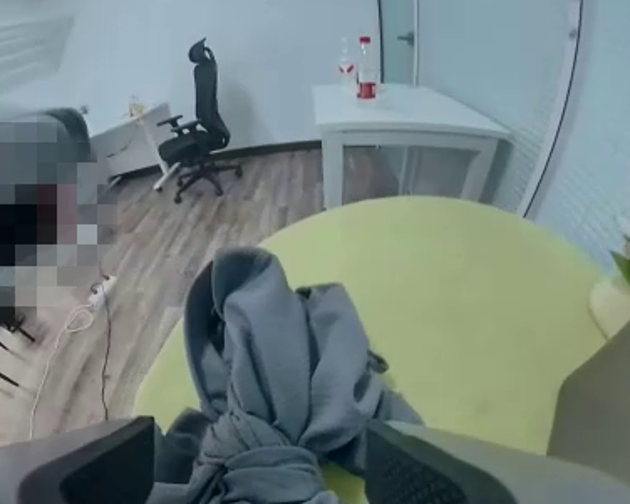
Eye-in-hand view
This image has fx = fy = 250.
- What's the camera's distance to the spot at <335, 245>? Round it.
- 0.4 metres.
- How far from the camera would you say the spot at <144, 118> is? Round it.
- 2.0 metres.
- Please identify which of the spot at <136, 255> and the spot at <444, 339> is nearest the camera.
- The spot at <444, 339>.
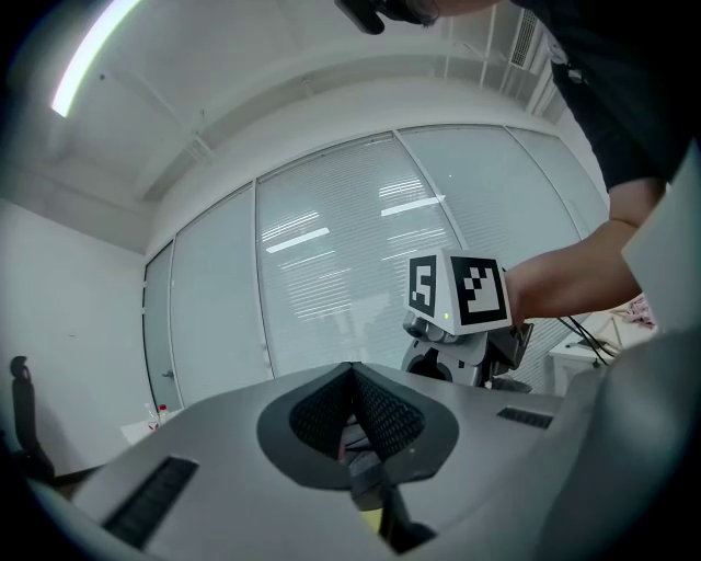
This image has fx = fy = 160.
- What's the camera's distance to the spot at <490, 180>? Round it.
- 0.7 metres.
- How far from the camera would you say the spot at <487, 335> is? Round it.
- 0.1 metres.
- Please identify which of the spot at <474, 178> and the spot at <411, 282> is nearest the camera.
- The spot at <411, 282>.
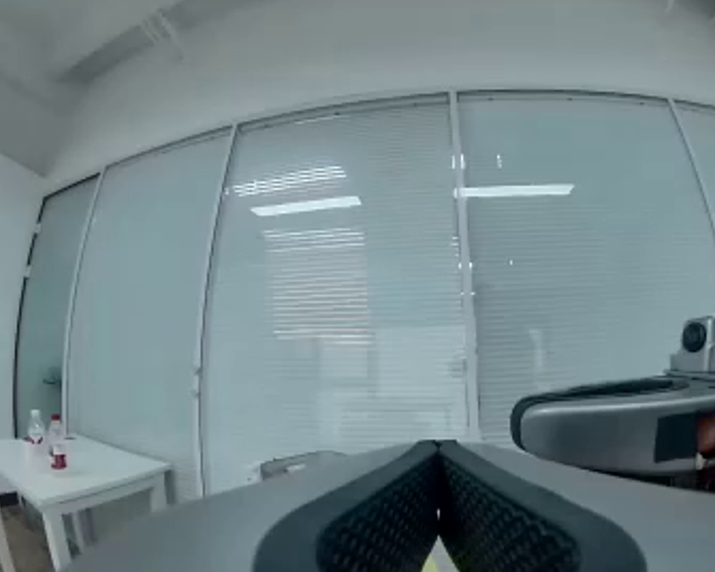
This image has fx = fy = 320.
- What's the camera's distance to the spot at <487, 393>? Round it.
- 1.0 metres.
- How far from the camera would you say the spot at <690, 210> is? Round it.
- 0.9 metres.
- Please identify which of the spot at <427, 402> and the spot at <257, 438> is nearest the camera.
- The spot at <427, 402>.
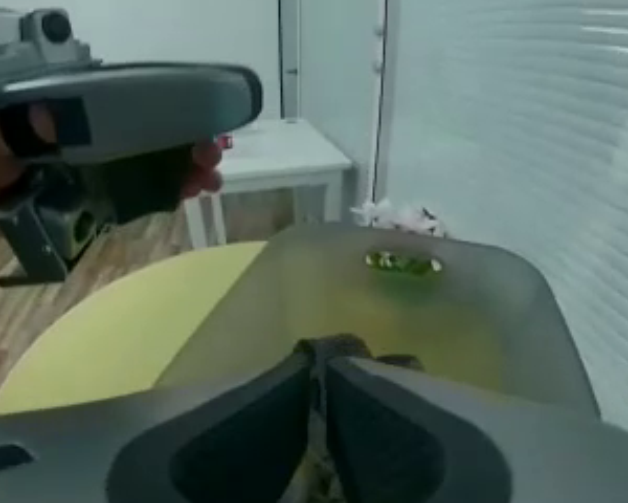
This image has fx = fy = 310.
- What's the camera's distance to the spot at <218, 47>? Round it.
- 2.2 metres.
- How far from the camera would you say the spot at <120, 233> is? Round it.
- 2.1 metres.
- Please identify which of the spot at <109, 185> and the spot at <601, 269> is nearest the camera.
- The spot at <109, 185>.
